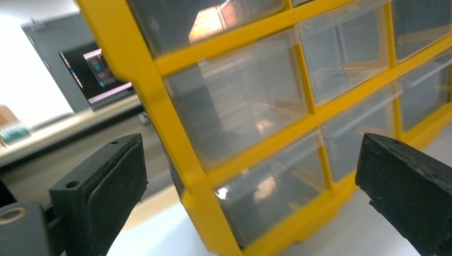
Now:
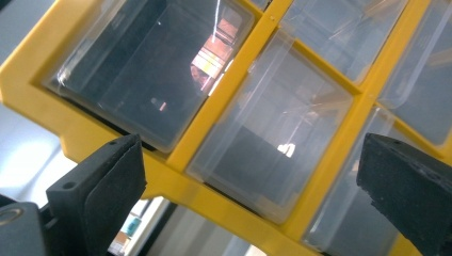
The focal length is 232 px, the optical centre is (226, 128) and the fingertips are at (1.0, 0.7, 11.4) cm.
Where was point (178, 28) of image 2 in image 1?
out of view
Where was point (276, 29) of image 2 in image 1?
[292, 26]
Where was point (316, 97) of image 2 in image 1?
[281, 101]
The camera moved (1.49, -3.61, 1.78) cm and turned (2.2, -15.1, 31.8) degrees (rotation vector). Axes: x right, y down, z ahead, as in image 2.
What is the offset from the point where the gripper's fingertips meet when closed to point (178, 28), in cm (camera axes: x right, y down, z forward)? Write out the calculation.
In image 1: out of view, so can't triangulate
Depth ≈ 15.1 cm
Right of the camera = (x − centre x) × depth / focal length = (178 − 226) × 15.1 / 232 = -3.1 cm
Down from the camera = (y − centre y) × depth / focal length = (28 − 128) × 15.1 / 232 = -6.5 cm
From the fingertips = (right, down, depth) − fingertips = (-3.1, -6.5, 15.1) − (1.0, 0.7, 11.4) = (-4.1, -7.2, 3.7) cm
Between the fingers? no
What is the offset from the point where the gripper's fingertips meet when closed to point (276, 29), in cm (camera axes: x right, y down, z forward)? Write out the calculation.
In image 1: (292, 26)
Lens distortion: small
Corrected for the turn = (292, 26) rotated by (-2.2, 15.1, -31.8) degrees = (291, -9)
Shift in y = -9 − 29 = -38 px
Pixels from centre = -9 − 128 = -137 px
Depth = (focal length × move down − pixels from centre × move ahead) / shift = (232 × (-3.61) − (-137) × 1.78) / (-38) = (-837.52 − (-243.86)) / (-38) = -593.66 / (-38) = 15.6 cm
Right of the camera = (x − centre x) × depth / focal length = (276 − 226) × 15.6 / 232 = 3.4 cm
Down from the camera = (y − centre y) × depth / focal length = (29 − 128) × 15.6 / 232 = -6.7 cm
From the fingertips = (right, down, depth) − fingertips = (3.4, -6.7, 15.6) − (1.0, 0.7, 11.4) = (2.4, -7.4, 4.2) cm
Between the fingers? no
